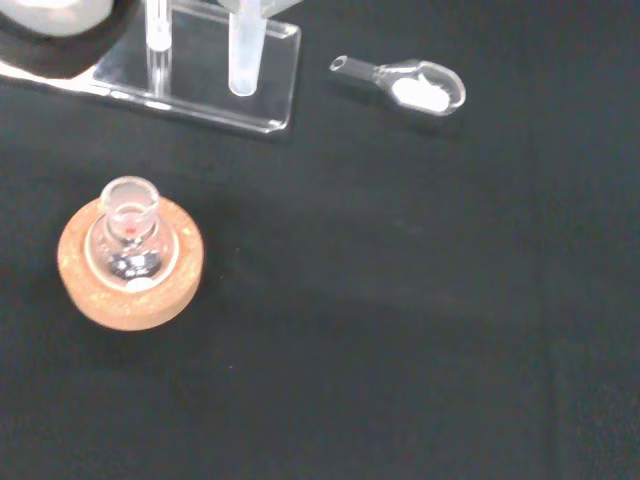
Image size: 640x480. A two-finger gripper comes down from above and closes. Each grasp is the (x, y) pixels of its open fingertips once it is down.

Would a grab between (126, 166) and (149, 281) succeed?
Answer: Yes

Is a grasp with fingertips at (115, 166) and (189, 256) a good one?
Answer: Yes

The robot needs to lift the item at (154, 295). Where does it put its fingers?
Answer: [[55, 222], [204, 239]]

